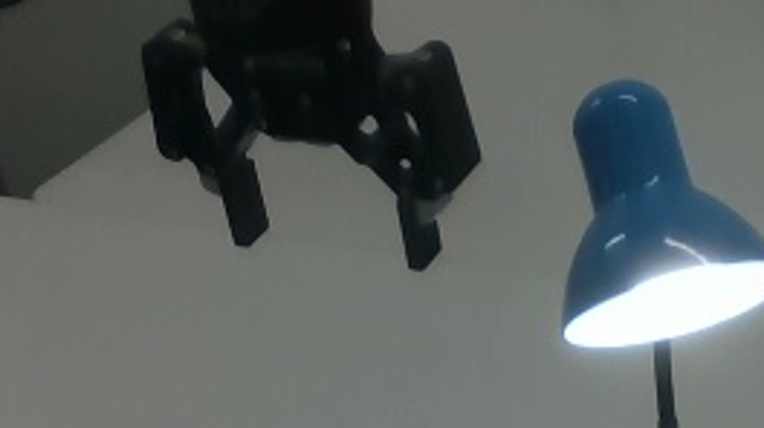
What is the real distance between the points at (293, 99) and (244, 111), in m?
0.029
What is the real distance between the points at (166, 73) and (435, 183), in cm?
13.4
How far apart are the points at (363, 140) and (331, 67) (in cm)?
3.3
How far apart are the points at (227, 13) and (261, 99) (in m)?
0.052
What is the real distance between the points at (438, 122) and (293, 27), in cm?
7.1
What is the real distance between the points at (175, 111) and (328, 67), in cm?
8.9
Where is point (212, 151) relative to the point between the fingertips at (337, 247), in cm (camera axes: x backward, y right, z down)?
2.1, -5.3, -4.2
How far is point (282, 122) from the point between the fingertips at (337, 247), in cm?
7.1
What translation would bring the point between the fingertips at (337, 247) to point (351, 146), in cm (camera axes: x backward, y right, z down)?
6.2, 1.4, -3.9
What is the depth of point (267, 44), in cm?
71.5
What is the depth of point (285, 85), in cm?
75.5
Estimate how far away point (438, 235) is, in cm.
78.2
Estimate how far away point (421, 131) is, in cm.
73.9
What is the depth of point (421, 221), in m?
0.776
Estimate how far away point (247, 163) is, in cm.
81.5
